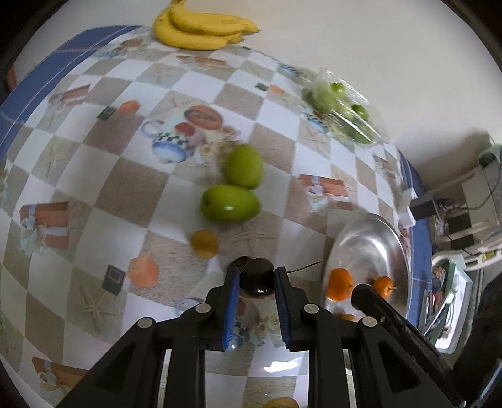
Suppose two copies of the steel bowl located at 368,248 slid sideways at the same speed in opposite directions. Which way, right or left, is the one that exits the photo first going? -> Right.
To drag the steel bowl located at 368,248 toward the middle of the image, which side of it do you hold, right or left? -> Left.
